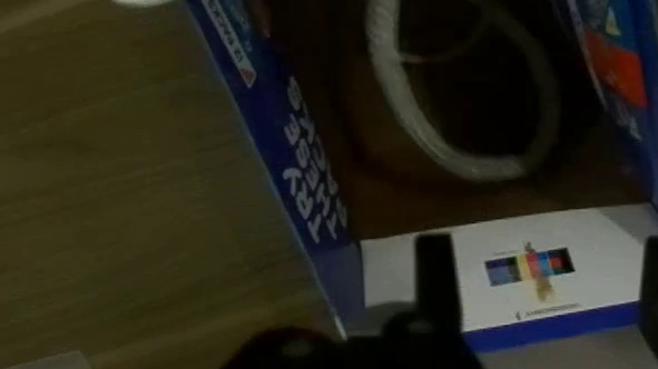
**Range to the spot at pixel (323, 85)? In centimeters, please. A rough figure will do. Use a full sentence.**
Measured from the camera, the spot at pixel (323, 85) is 54cm away.

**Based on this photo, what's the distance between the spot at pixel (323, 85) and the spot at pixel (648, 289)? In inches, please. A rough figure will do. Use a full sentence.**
Taking depth into account, the spot at pixel (323, 85) and the spot at pixel (648, 289) are 15in apart.

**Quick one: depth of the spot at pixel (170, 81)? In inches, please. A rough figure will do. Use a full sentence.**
Measured from the camera, the spot at pixel (170, 81) is 22in away.

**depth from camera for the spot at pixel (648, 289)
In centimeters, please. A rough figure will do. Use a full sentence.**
In camera coordinates, the spot at pixel (648, 289) has a depth of 16cm.

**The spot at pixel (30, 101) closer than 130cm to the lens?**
Yes

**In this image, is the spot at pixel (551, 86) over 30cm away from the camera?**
Yes

